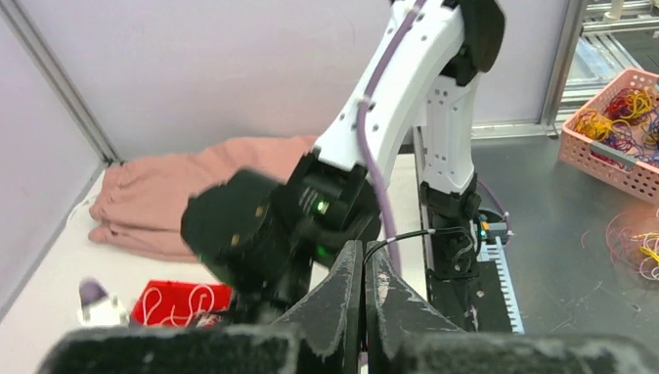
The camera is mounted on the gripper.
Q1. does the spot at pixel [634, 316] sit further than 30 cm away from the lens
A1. yes

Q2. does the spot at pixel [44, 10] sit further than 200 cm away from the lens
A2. no

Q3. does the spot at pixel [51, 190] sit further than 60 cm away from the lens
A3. yes

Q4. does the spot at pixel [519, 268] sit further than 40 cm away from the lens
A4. yes

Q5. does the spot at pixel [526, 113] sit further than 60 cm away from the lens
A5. yes

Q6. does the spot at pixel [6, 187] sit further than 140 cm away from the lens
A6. no

